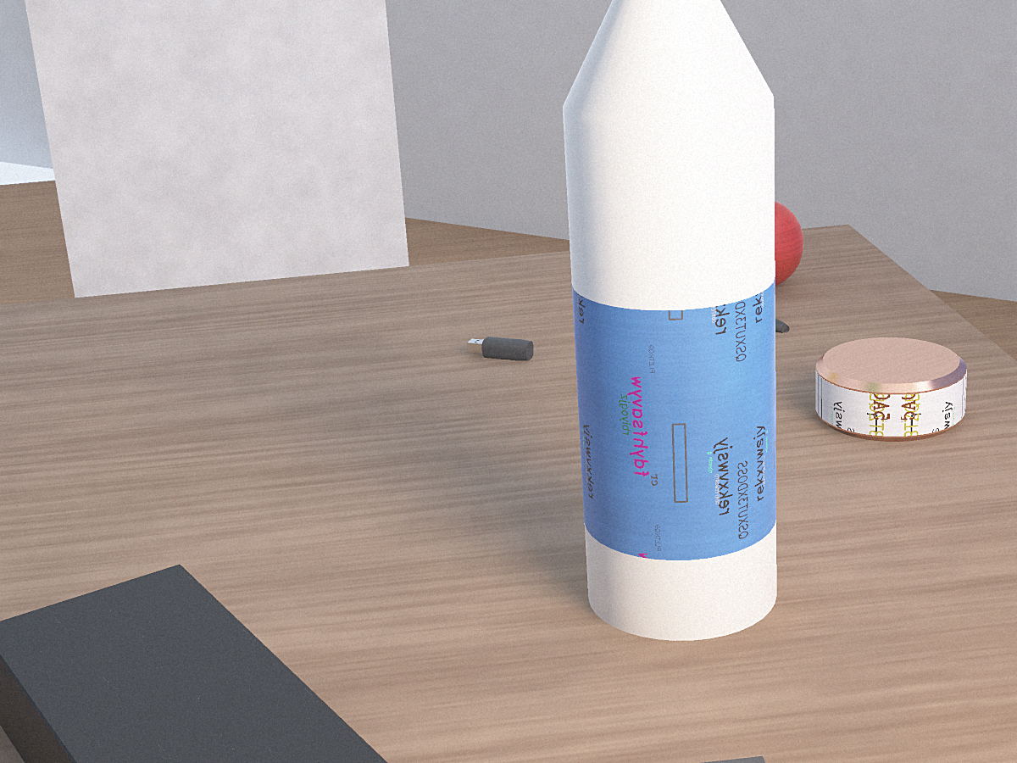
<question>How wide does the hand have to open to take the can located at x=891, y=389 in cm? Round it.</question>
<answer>About 8 cm, judging by the image.</answer>
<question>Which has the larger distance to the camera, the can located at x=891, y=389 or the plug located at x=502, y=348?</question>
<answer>The plug is the more distant one.</answer>
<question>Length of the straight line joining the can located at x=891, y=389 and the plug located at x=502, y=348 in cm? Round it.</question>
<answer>It's about 28 cm.</answer>
